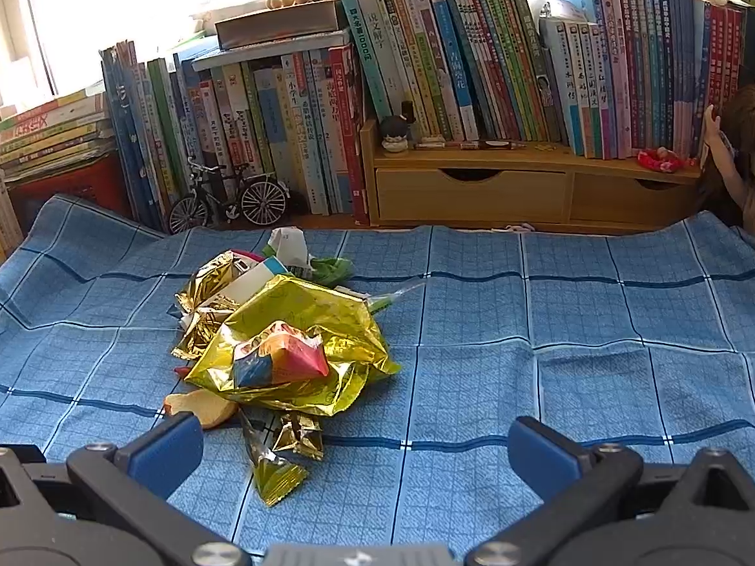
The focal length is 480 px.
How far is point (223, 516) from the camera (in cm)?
31.1
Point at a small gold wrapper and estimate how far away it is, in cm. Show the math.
Position in the image: (298, 433)
Opposite edges: (279, 431), (321, 439)
Apparent span = sqrt((321 - 279)**2 + (439 - 431)**2) = 43 px
Actual span ~ 3.1 cm
Depth = focal length * actual span / apparent span = 480 * 3.1 / 43 = 34.6 cm
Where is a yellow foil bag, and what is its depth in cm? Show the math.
Position in the image: (352, 340)
Opposite edges: (222, 323), (379, 377)
Apparent span = sqrt((379 - 222)**2 + (377 - 323)**2) = 166 px
Actual span ~ 13.8 cm
Depth = focal length * actual span / apparent span = 480 * 13.8 / 166 = 39.9 cm
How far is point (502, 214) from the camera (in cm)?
57.1
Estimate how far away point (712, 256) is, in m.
0.445
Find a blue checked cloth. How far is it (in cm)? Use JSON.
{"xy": [668, 342], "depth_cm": 37.8}
